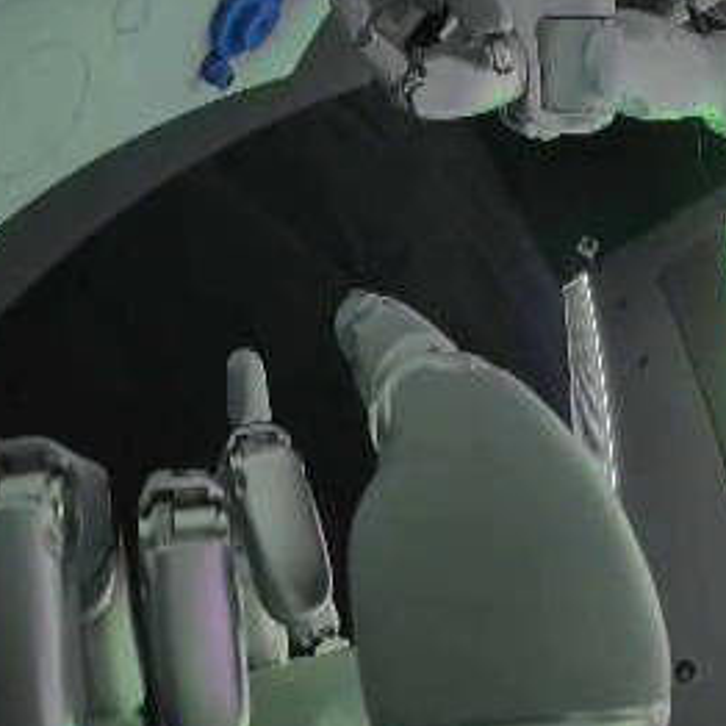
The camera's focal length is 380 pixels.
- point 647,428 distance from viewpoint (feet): 5.5
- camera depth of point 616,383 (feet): 6.6
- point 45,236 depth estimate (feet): 0.7
